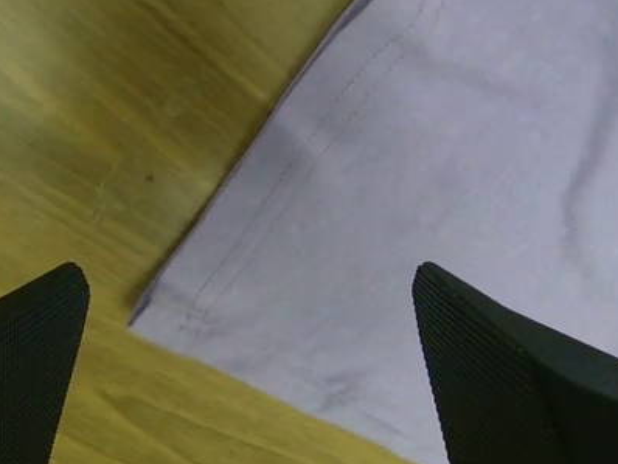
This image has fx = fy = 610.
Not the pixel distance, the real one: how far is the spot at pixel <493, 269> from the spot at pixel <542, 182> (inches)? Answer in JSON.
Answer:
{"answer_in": 1.3}
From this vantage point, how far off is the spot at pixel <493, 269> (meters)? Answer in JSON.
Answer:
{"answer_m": 0.215}
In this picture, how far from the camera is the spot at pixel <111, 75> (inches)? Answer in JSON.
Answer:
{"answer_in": 6.3}
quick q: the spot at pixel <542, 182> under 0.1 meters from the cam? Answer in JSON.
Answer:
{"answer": false}
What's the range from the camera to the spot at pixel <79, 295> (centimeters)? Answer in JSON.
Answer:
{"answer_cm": 14.4}
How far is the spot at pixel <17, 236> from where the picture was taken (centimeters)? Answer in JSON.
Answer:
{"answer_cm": 17.6}
